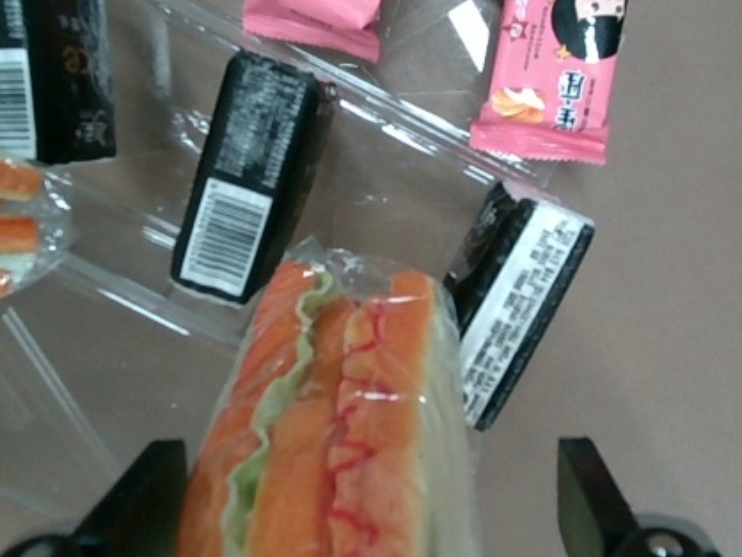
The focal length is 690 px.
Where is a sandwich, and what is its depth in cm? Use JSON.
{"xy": [332, 472], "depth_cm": 13.1}
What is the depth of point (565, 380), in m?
0.363
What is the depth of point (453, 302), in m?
0.218
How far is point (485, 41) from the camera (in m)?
0.336
